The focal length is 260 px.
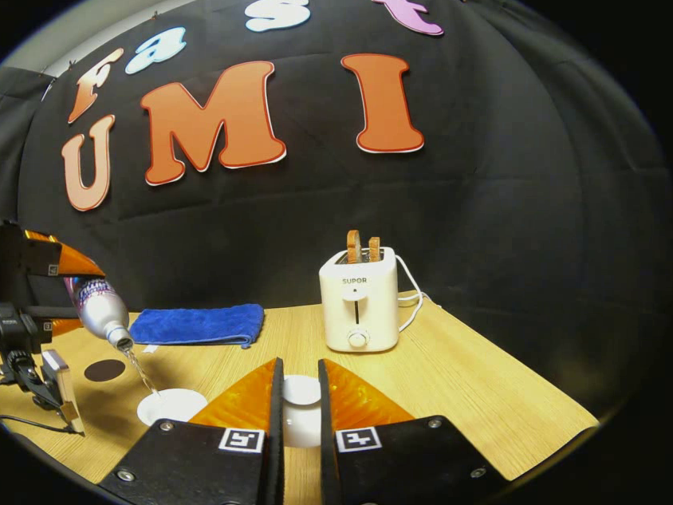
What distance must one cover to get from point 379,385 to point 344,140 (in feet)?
1.68

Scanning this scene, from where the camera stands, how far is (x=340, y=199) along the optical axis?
54.2cm

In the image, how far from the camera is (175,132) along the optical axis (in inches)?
17.69

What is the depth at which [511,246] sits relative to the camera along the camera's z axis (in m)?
0.51

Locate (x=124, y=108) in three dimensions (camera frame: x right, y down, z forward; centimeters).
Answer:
(-55.4, -46.0, 39.9)

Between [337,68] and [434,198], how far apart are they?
1.338 feet

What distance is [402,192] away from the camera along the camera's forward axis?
542 mm

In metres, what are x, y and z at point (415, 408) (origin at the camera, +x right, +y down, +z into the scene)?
(0.098, 0.199, 0.229)

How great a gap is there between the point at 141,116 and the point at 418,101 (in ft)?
2.26

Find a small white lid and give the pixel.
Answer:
(301, 390)

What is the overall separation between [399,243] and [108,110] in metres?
0.92

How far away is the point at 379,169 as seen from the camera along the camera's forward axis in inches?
20.61

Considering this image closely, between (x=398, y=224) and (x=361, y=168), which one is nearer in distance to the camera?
(x=361, y=168)

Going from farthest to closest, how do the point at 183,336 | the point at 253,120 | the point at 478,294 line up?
the point at 478,294
the point at 253,120
the point at 183,336

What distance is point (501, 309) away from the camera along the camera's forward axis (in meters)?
0.53

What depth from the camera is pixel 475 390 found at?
0.23 meters

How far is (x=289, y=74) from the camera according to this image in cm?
43.6

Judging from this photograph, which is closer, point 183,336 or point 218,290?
point 183,336
